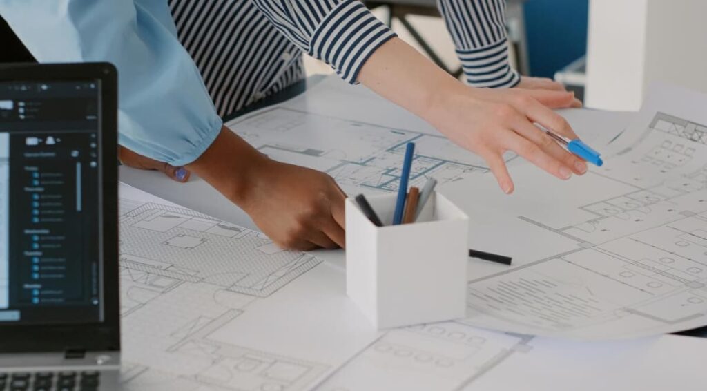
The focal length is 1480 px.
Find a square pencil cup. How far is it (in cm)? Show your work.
Pixel: (408, 263)
Endpoints: (346, 213), (465, 308)
Apparent size = sqrt((465 - 346)^2 + (308 - 213)^2) = 152 px
Physical size ≈ 12.9 cm
Distance = focal length * physical size / apparent size = 1480 * 12.9 / 152 = 125.6 cm
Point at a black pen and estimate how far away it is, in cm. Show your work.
Pixel: (490, 257)
Endpoints: (469, 252), (511, 260)
Apparent size = sqrt((511 - 469)^2 + (260 - 252)^2) = 43 px
Physical size ≈ 4.1 cm
Distance = focal length * physical size / apparent size = 1480 * 4.1 / 43 = 141.1 cm
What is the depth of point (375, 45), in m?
1.410
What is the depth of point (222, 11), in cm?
180.4
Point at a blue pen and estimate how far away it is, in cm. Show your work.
Pixel: (404, 184)
Endpoints: (395, 224), (411, 143)
Apparent size = sqrt((411 - 395)^2 + (224 - 143)^2) = 83 px
Physical size ≈ 7.4 cm
Distance = focal length * physical size / apparent size = 1480 * 7.4 / 83 = 132.0 cm
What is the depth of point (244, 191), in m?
1.446
